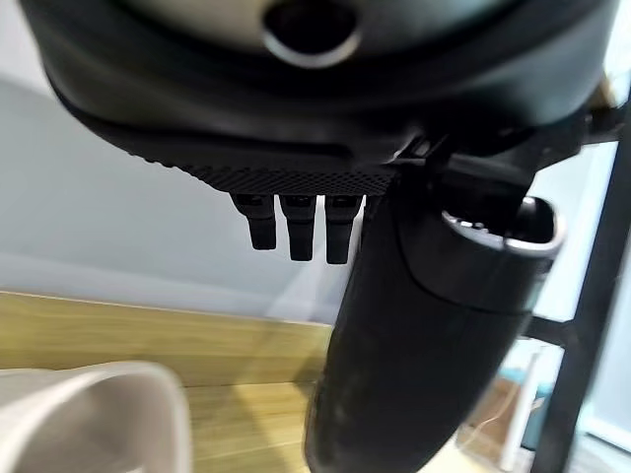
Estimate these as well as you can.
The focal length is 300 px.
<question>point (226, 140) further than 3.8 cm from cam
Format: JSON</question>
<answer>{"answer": true}</answer>
